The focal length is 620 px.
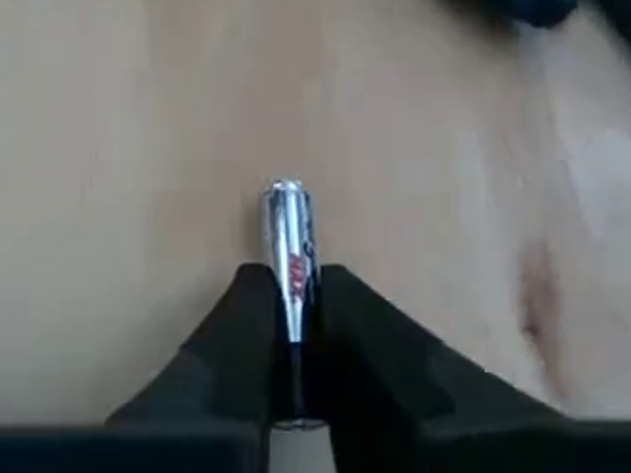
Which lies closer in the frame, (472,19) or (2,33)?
(2,33)

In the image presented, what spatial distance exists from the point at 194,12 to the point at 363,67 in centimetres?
4.3

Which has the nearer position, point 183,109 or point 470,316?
point 183,109

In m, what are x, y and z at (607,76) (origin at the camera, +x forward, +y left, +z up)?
(0.206, -0.093, 0.052)

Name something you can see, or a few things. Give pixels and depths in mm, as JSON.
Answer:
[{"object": "battery", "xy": [284, 244], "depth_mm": 107}]

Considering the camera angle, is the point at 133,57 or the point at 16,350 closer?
the point at 16,350

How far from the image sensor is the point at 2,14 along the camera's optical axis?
9.6 centimetres

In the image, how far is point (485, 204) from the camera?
15.5 cm

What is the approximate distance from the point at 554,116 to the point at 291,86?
91mm

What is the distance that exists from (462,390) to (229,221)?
5.7cm

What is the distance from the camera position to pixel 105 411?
0.091 m

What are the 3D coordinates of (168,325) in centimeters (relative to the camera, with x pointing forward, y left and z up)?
(10.0, 2.4, -1.5)

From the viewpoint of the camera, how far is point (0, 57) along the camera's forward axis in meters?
0.094

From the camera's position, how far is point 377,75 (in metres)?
0.145

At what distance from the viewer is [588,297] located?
16.9 cm

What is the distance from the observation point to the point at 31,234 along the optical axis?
91 mm

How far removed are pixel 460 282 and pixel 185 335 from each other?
2.67 inches

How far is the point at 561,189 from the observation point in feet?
0.576
